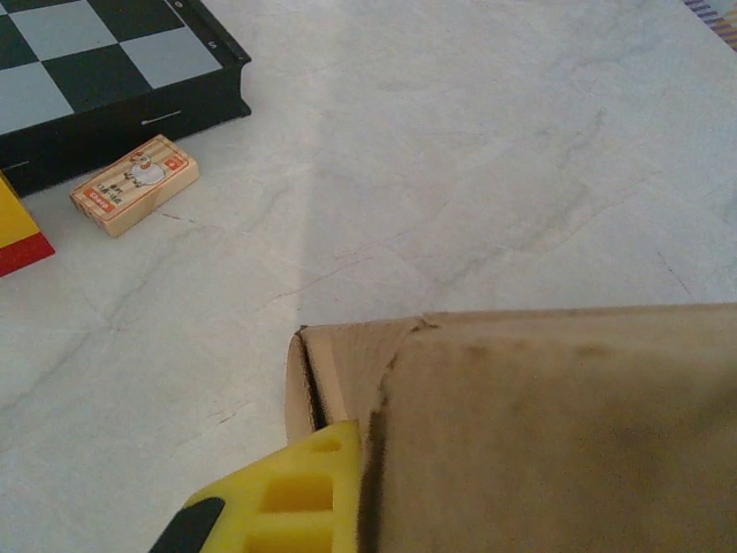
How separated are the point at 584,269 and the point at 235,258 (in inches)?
8.58

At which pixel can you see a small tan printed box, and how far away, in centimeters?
(135, 184), 23.7 centimeters

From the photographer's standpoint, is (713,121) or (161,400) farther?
(713,121)

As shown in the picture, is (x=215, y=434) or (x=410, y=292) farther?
(x=410, y=292)

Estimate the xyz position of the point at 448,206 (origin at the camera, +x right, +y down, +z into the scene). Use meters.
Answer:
(0.056, -0.046, 0.293)

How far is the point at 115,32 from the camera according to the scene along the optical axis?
24.9 cm

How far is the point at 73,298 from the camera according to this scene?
21.7 cm

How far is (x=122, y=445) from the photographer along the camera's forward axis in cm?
19.2

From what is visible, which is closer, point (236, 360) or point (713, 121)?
point (236, 360)

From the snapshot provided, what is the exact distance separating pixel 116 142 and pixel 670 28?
548mm

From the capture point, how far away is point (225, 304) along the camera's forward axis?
231mm

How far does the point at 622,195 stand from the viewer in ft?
1.094

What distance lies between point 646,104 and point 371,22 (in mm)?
253

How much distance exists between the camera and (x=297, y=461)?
2.91 inches

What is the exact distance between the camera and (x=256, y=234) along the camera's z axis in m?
0.254

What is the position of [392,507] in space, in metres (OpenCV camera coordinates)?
(0.004, 0.031, 0.061)

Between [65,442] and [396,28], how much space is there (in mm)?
366

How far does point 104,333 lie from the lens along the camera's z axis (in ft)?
0.697
